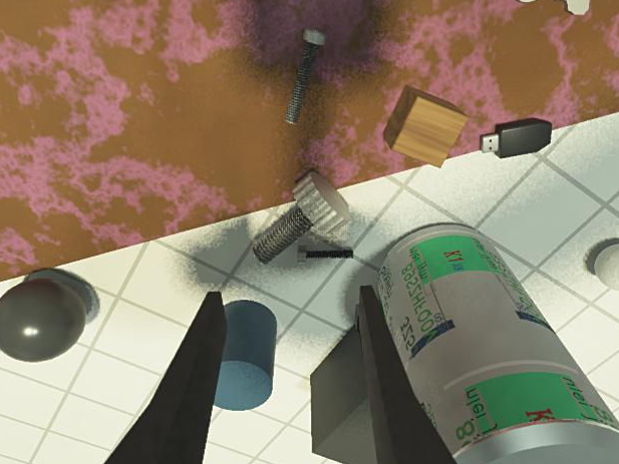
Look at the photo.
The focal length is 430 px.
Input: ok so the cylinder at (247, 357) and the cube at (423, 126), which one is further away from the camera in this shot
(1) the cube
(2) the cylinder
Output: 2
Input: Say whether the can at (493, 363) sits closer to the lens than the plug at (518, 137) does.
(1) No
(2) Yes
Output: 2
Input: Which sits further from the lens, the ball at (37, 320) or point (131, 19)?
(1) point (131, 19)
(2) the ball at (37, 320)
Output: 2
Input: How far would I have to move to get from point (140, 47) to the cylinder at (247, 357) in a straight line?
(1) 147mm
(2) 39mm
(3) 76mm
(4) 284mm
Output: 1
Input: From the viewpoint of this shot, is the bolt at (304, 72) under 300mm away?
(1) No
(2) Yes
Output: 2
